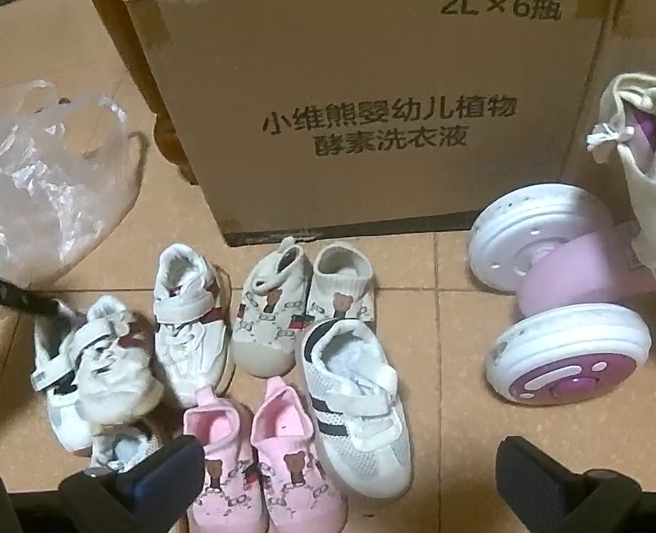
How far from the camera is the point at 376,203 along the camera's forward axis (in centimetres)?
52.7

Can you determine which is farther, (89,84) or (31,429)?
(89,84)

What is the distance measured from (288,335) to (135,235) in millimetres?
256

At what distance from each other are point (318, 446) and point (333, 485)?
3.5 cm

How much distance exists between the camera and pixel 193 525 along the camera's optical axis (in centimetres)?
41.8

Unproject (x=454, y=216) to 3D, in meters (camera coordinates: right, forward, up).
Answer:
(0.131, 0.545, 0.054)

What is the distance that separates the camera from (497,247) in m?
0.437

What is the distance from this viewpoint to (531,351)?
0.356m

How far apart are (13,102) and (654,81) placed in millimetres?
895

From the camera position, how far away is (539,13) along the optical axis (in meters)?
0.338

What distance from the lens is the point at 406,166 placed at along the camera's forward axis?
19.02 inches

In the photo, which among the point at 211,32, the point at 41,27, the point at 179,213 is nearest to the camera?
the point at 211,32

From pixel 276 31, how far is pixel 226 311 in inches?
10.85

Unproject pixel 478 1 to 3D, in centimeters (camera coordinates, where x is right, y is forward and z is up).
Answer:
(10.4, 33.5, 19.1)

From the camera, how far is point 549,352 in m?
0.348

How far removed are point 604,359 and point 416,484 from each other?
19.0 centimetres

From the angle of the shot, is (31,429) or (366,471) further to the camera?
(31,429)

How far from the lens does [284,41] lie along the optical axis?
14.53 inches

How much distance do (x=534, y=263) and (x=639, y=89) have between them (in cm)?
22.3

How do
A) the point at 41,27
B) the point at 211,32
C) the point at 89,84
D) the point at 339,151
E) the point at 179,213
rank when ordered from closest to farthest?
the point at 211,32 → the point at 339,151 → the point at 179,213 → the point at 89,84 → the point at 41,27

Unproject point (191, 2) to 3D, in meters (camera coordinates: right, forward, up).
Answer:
(-0.096, 0.334, 0.188)

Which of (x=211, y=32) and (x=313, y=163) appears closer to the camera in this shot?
(x=211, y=32)

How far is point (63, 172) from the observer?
1.897ft
